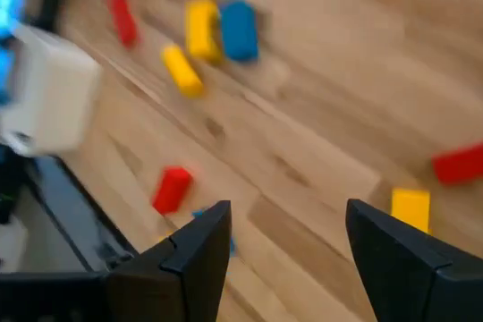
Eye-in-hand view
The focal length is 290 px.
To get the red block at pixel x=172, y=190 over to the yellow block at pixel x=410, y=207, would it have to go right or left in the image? right
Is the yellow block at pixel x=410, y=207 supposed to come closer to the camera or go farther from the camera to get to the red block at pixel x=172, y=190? farther
